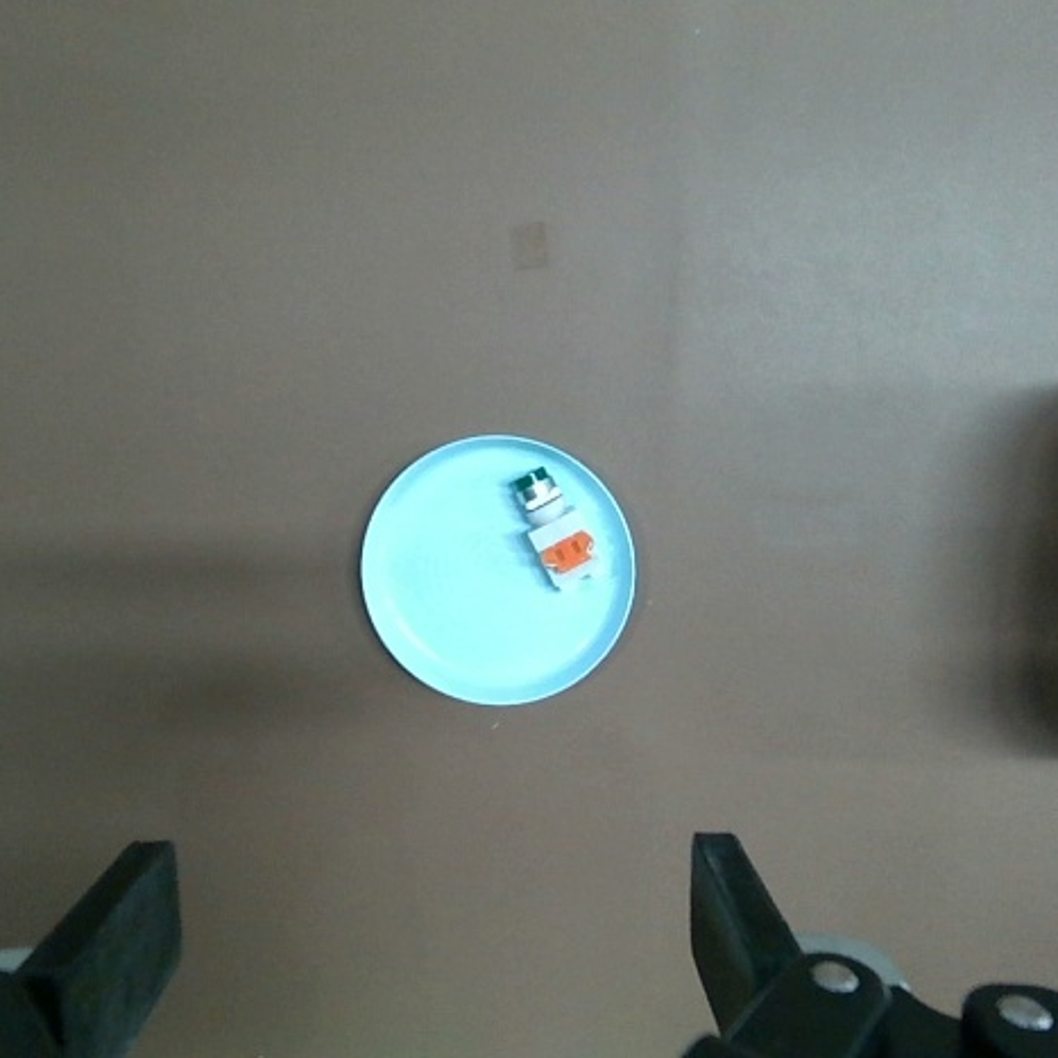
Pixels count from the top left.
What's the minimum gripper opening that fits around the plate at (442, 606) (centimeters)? ~18.4 centimeters
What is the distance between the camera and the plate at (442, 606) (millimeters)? ~602 millimeters
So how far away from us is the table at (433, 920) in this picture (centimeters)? ~64.2 centimeters
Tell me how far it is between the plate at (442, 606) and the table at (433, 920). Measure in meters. ~0.239 meters
